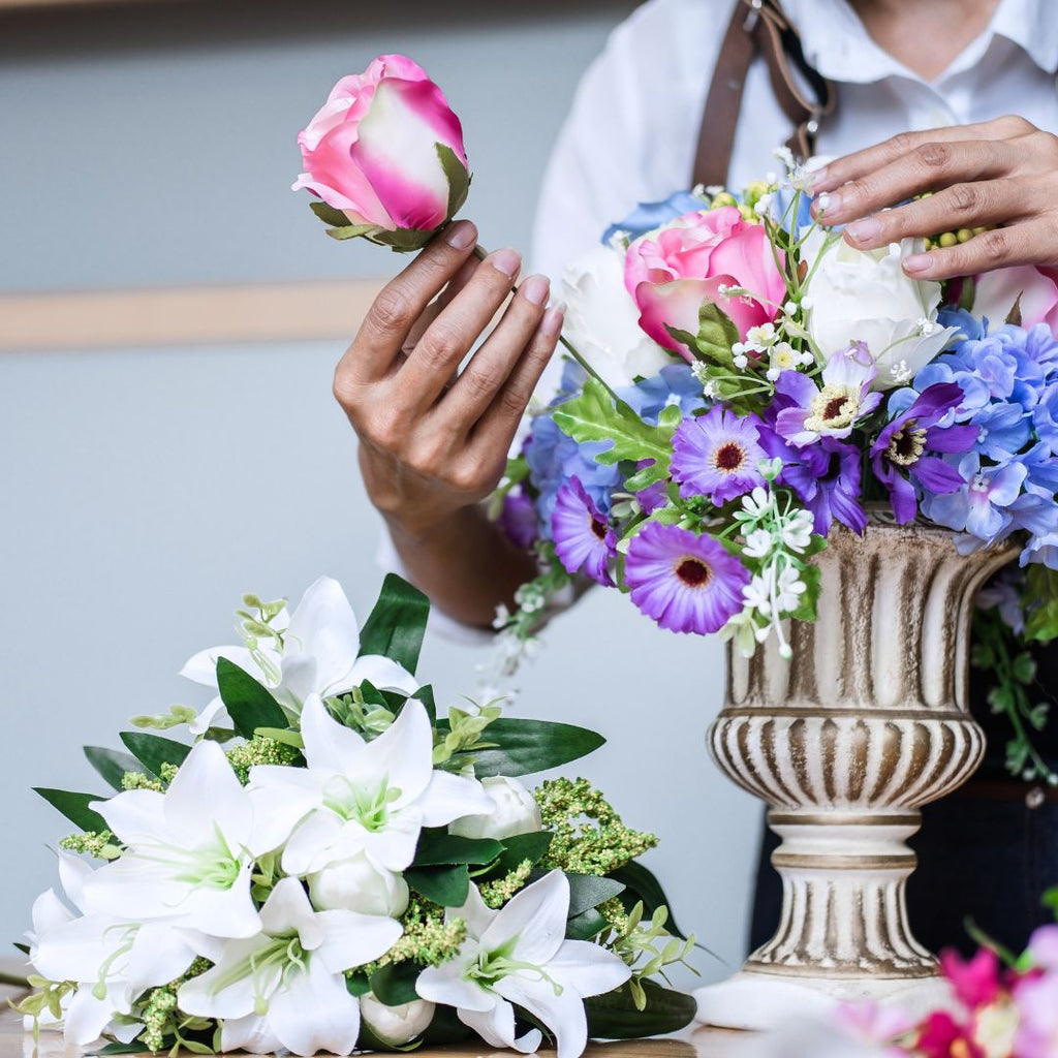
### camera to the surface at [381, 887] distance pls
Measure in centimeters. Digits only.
81.6

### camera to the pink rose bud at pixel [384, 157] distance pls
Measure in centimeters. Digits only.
87.3

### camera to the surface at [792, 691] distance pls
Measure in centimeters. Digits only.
97.7

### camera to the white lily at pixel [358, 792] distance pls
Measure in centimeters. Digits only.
82.6

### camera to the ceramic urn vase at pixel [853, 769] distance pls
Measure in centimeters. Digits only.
96.0

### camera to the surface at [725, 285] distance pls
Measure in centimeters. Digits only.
92.0

